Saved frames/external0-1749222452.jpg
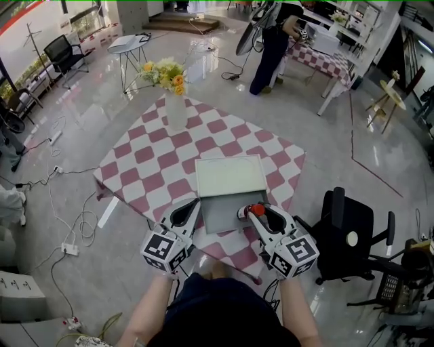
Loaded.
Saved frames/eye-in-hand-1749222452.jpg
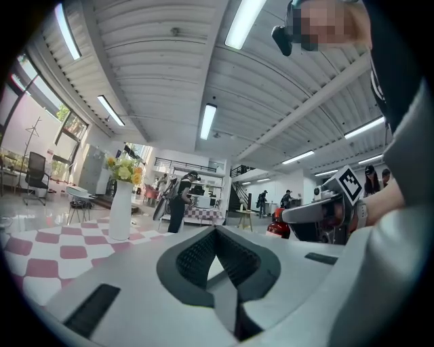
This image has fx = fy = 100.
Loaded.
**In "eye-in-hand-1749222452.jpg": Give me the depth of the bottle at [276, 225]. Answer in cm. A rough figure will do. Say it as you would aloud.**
Seventeen centimetres

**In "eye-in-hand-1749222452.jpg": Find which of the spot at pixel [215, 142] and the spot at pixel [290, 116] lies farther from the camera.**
The spot at pixel [215, 142]

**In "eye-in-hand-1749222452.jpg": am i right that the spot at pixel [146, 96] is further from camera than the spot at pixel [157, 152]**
No

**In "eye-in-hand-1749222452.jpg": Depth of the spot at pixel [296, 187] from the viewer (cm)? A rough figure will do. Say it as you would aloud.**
Four hundred forty-five centimetres

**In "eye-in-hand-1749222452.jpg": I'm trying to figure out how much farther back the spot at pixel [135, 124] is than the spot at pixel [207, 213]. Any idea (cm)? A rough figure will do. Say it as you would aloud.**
Fifty-six centimetres

